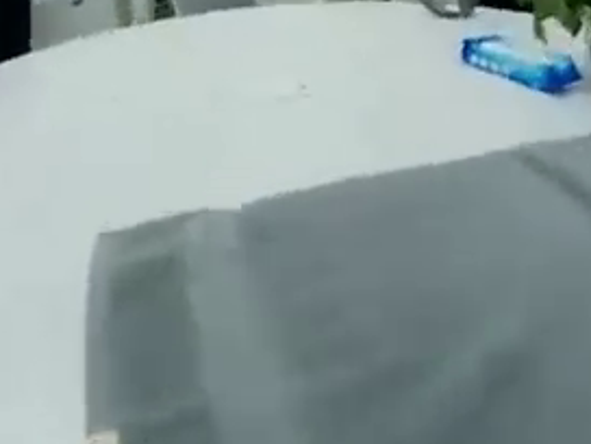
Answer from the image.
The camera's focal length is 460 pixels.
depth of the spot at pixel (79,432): 19.0 cm
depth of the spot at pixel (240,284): 26.7 cm
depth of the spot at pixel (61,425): 19.1 cm
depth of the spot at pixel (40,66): 77.0 cm
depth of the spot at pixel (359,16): 90.1 cm
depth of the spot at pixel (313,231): 30.5 cm
